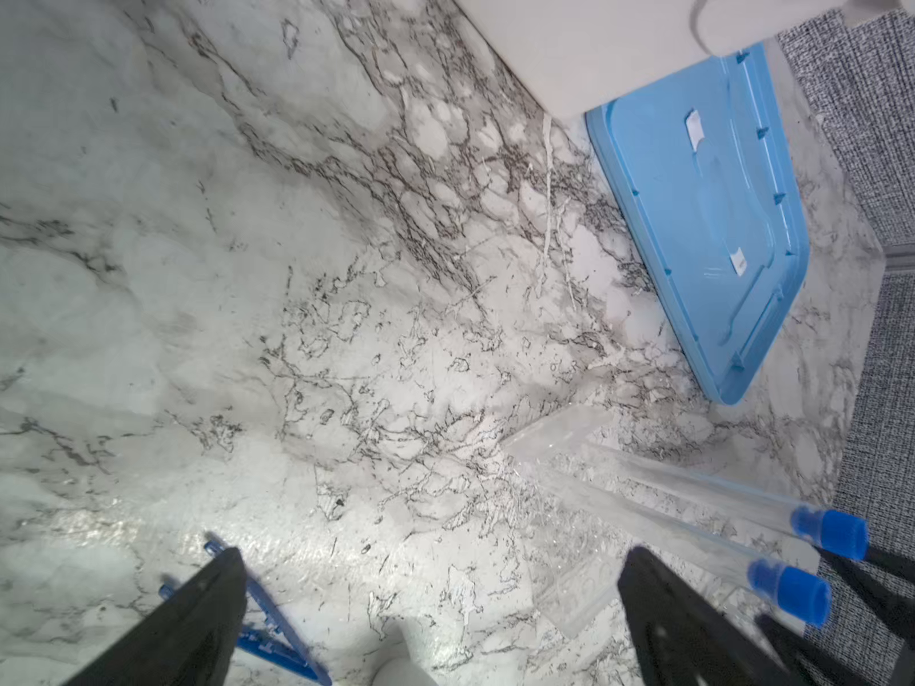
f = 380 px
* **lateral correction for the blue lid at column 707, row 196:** right
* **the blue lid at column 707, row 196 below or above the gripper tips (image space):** above
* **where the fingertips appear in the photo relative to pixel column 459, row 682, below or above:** above
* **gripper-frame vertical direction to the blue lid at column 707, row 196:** up
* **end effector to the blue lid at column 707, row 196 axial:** 32 cm
